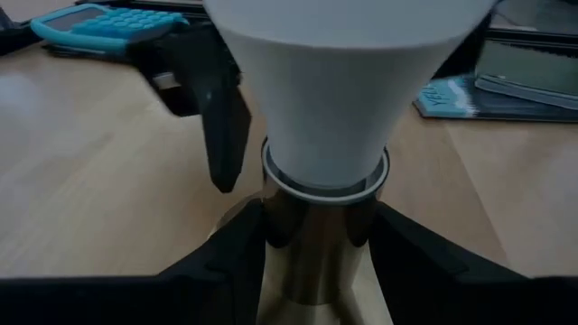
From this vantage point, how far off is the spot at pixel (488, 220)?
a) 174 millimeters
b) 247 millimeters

a

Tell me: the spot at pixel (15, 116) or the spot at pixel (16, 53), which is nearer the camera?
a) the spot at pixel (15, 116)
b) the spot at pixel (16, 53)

a

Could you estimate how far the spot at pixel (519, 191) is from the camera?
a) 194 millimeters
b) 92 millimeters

a

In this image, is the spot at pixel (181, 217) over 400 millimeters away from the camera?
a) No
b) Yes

a

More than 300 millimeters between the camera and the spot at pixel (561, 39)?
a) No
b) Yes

b

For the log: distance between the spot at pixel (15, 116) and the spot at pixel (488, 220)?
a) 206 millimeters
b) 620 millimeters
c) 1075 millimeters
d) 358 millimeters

d

